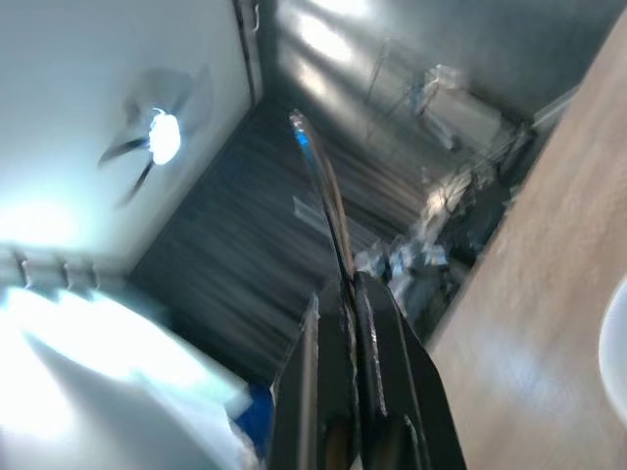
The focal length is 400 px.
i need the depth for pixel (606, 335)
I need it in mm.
228
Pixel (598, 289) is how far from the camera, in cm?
34.0
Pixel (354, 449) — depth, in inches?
2.6
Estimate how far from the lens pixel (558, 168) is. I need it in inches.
22.0
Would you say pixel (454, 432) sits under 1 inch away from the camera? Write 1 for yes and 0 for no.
0
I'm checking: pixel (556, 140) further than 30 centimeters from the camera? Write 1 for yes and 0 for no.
1
